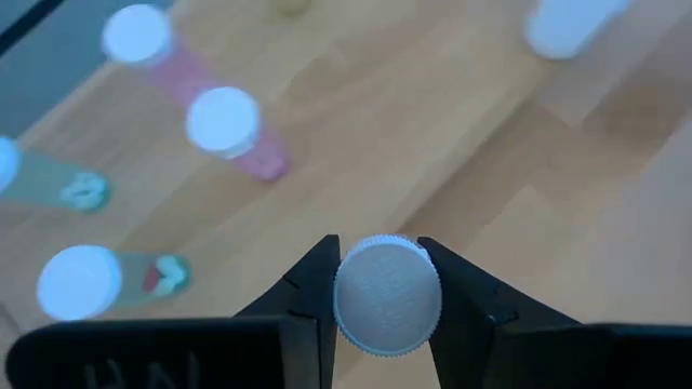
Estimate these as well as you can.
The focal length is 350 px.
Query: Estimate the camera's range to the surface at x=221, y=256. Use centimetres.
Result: 18.6
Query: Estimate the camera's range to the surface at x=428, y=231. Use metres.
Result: 0.227
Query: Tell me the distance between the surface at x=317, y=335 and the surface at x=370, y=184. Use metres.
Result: 0.128
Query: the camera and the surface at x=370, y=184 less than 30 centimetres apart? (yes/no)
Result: yes
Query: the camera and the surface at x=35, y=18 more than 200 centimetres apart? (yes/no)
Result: no
